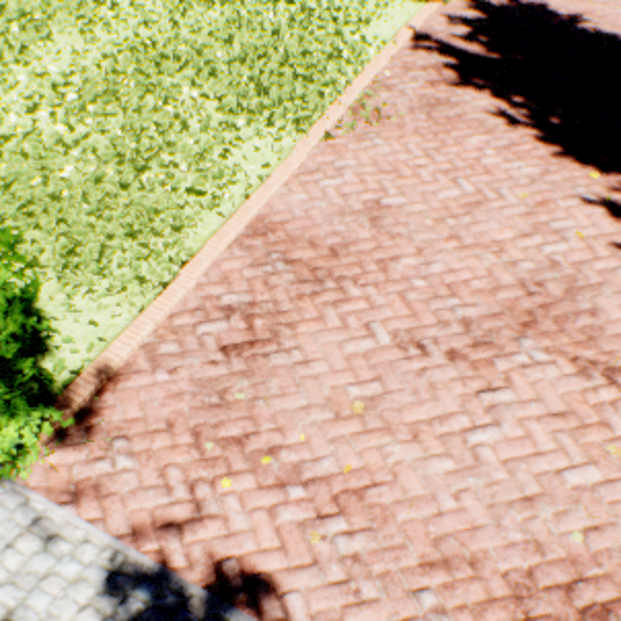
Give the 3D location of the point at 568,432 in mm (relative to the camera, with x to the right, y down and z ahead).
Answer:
(2035, 992, 5331)

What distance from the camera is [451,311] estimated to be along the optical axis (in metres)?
6.27

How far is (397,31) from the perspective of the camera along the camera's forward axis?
36.0ft

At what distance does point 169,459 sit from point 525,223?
4617 millimetres

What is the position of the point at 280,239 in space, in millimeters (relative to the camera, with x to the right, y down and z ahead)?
(-329, -716, 6911)

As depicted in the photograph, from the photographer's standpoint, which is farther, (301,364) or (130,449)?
(301,364)

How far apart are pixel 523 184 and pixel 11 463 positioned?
243 inches

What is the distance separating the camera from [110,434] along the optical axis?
5.04 m

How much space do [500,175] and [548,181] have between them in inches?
20.9

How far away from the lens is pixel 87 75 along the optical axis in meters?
9.11

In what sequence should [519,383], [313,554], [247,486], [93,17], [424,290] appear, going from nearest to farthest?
[313,554] < [247,486] < [519,383] < [424,290] < [93,17]

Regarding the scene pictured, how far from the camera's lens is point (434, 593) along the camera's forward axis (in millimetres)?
4304

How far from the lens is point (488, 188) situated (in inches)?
305

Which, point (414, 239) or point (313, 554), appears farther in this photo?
point (414, 239)

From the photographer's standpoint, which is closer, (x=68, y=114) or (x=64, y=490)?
(x=64, y=490)

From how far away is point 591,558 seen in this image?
4.56m

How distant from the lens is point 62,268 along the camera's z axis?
6.42 m

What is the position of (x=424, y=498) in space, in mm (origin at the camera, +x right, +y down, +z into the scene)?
(826, 1394, 4812)

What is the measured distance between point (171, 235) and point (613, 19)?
361 inches

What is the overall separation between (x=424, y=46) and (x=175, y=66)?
3.82m

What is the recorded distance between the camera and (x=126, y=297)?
628 cm

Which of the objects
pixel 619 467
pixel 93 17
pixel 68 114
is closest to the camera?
pixel 619 467

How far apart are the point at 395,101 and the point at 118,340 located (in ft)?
17.6
